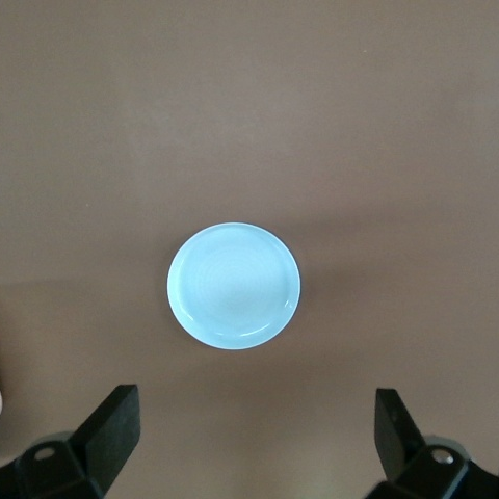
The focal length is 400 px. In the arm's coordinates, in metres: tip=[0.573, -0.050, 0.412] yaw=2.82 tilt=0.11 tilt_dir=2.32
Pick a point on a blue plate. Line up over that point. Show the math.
Blue plate: at (233, 280)
Where the gripper would land: (248, 244)
Error right in the image: about -0.023 m
Error up in the image: about -0.051 m
Image right, in the arm's axes = (cos(yaw), sin(yaw)) = (cos(2.82), sin(2.82)) = (-0.949, 0.316)
Image up, in the arm's axes = (-sin(yaw), cos(yaw)) = (-0.316, -0.949)
Move = error right * image right + error up * image up = -0.023 * (-0.949, 0.316) + (-0.051) * (-0.316, -0.949) = (0.038, 0.041) m
Goal = tip + move = (0.573, -0.050) + (0.038, 0.041) = (0.611, -0.009) m
Distance to move = sqrt(0.038^2 + 0.041^2) = 0.056 m
Lined up already (within 0.02 m)? 0.056 >= 0.02, so no
